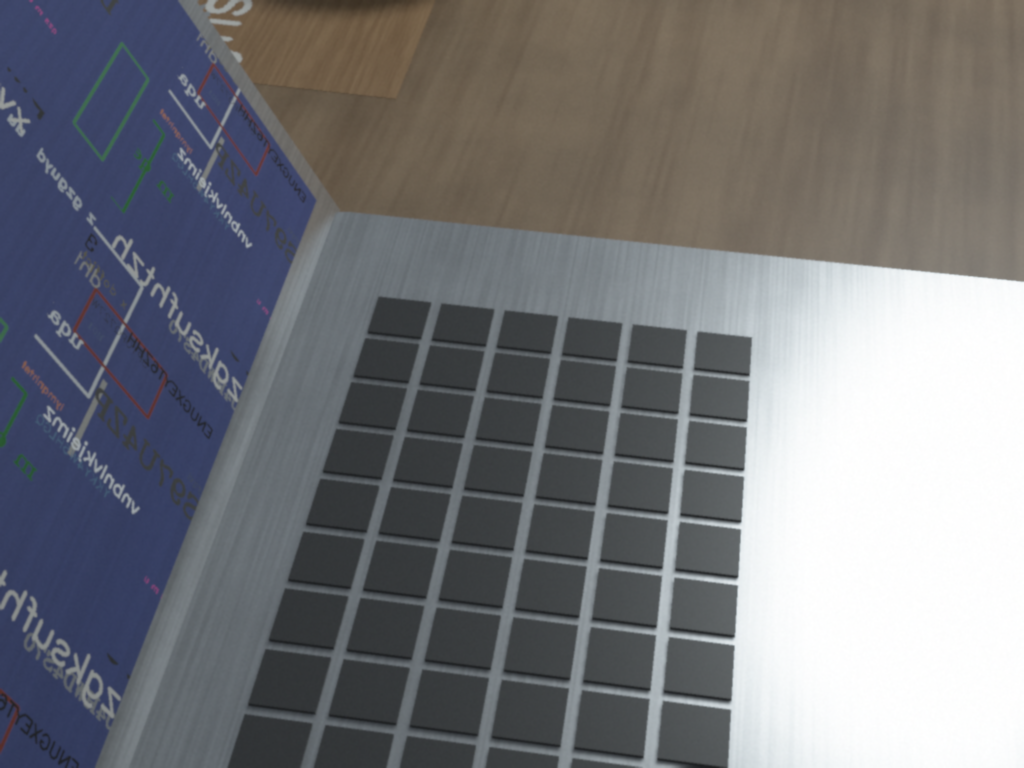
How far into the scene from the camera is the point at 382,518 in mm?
421

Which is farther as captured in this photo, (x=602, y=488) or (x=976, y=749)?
(x=602, y=488)

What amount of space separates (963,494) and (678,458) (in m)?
0.076

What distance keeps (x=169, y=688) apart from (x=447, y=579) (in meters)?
0.072

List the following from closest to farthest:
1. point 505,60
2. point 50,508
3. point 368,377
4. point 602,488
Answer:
1. point 50,508
2. point 602,488
3. point 368,377
4. point 505,60

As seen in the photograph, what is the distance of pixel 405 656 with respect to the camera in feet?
1.276

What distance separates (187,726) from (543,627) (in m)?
0.087

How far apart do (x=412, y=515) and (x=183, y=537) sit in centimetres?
5.9

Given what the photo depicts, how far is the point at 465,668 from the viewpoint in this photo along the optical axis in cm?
38.8

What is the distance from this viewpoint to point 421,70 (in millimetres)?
602

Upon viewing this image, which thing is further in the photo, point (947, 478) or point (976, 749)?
point (947, 478)

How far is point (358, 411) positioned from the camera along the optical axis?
45.0 cm

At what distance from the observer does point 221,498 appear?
42.3 cm

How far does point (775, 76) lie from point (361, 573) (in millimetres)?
287

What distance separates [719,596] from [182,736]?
0.133m

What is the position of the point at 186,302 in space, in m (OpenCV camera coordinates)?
(-0.086, -0.022, 0.431)

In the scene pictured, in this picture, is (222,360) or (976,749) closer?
(976,749)

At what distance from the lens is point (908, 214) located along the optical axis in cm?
54.3

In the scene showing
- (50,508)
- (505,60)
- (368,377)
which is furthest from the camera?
(505,60)

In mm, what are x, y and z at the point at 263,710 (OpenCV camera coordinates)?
(-57, 76, 378)

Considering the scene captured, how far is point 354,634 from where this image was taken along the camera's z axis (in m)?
0.393

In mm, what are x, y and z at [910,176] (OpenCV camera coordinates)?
(136, -71, 559)

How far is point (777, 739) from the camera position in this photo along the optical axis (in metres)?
0.375
